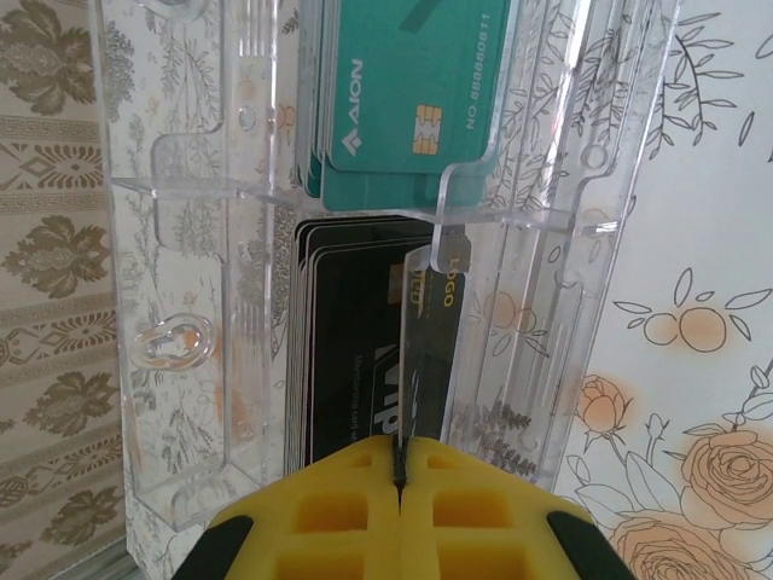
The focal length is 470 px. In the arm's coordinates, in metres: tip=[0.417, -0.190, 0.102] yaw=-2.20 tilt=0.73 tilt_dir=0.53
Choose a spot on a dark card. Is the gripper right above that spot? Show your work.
Dark card: pixel (417, 351)
Going straight down, the gripper lands at: (556, 356)
Offset right in the image ≈ -0.005 m
Offset up in the image ≈ 0.020 m
Image right, in the arm's axes = (cos(yaw), sin(yaw)) = (cos(-2.20), sin(-2.20)) = (-0.589, -0.808)
Image up, in the arm's axes = (-sin(yaw), cos(yaw)) = (0.808, -0.589)
Move = offset right × image right + offset up × image up = -0.005 × (-0.589, -0.808) + 0.020 × (0.808, -0.589) = (0.019, -0.008) m
New position = tip + move = (0.417, -0.190) + (0.019, -0.008) = (0.436, -0.198) m
Length of the move = √(0.019² + (-0.008)²) = 0.021 m
Lined up (within 0.02 m)? 0.021 ≥ 0.02, so no
